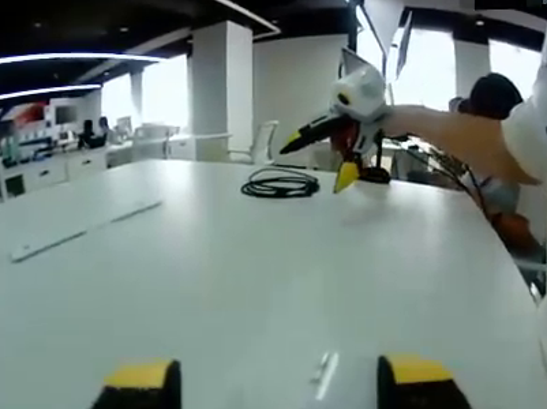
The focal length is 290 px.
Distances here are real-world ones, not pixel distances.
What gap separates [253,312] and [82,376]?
5.45 inches

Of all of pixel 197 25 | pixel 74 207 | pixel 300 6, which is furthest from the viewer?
pixel 197 25

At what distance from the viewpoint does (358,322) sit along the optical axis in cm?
19.8

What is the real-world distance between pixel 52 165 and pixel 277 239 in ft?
7.50

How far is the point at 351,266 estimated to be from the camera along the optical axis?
28.2cm

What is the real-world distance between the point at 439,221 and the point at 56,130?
19.937 feet

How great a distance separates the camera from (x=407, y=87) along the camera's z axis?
3908mm

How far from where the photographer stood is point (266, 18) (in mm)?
3952

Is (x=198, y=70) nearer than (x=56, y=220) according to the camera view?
No

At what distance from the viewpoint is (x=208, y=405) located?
4.98 inches

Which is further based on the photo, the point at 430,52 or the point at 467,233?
the point at 430,52

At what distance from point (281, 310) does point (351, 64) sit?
0.85 metres

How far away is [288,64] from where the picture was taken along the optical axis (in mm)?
4553

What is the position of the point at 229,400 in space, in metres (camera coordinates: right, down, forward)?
(-0.025, 0.108, 0.131)

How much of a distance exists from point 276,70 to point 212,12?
1.55 m

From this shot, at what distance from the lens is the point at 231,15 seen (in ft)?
12.25

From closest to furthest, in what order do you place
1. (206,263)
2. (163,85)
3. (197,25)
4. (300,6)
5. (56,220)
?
(206,263)
(56,220)
(300,6)
(197,25)
(163,85)

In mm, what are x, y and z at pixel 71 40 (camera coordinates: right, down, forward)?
(-3210, -2741, 3186)

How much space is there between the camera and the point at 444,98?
12.166 feet

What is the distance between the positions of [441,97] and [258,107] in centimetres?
310.2

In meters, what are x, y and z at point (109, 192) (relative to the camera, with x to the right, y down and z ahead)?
(-0.383, -0.034, 0.595)

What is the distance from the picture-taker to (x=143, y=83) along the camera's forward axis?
17.418 ft

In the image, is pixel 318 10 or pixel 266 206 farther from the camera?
pixel 318 10
